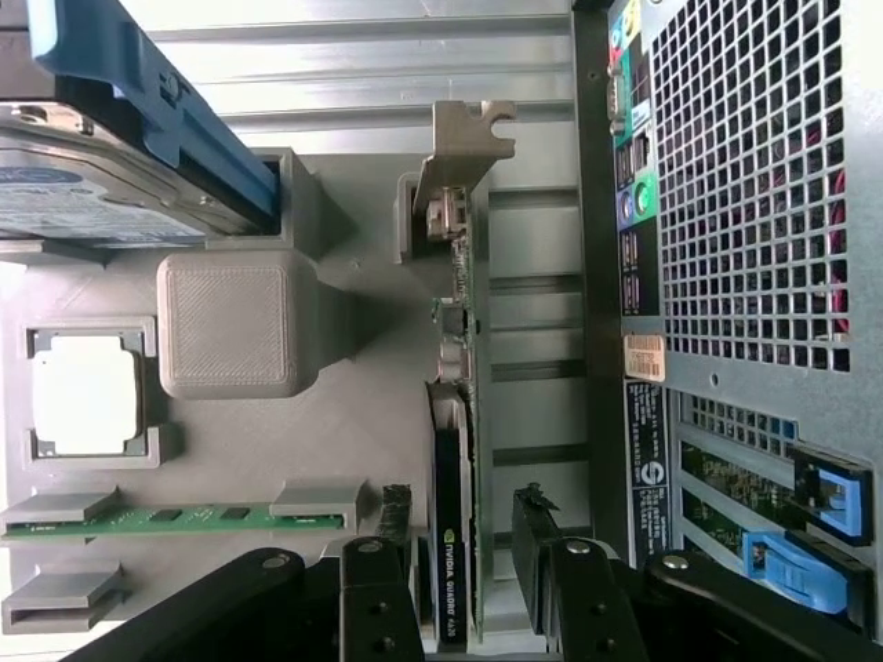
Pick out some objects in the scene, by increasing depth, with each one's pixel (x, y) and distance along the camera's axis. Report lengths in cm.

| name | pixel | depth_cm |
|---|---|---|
| hard drive | [104, 141] | 10.6 |
| green RAM module | [191, 519] | 22.7 |

